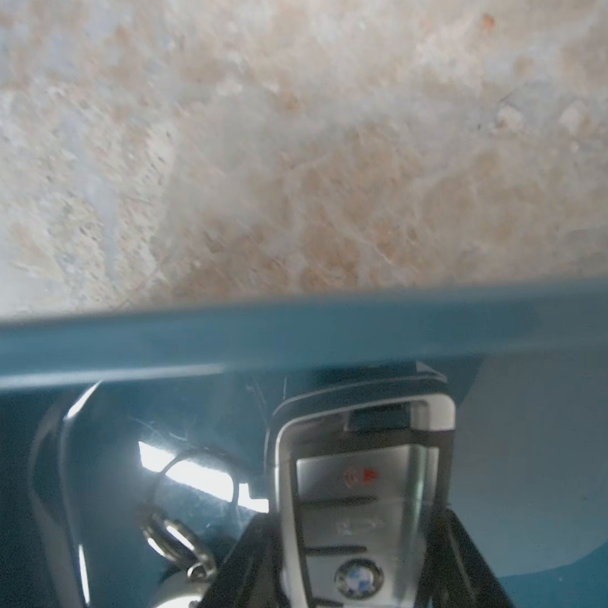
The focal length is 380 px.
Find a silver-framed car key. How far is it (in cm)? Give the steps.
Pixel: (356, 579)
Edge pixels: (274, 500), (445, 500)
Span in the image = 445 − 274 = 171 px
Actual span ≈ 3.4 cm
Depth = focal length × actual span ÷ span in the image = 380 × 3.4 ÷ 171 = 7.6 cm
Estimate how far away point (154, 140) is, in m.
0.10
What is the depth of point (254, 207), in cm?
9.9
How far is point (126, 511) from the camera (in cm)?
10.8
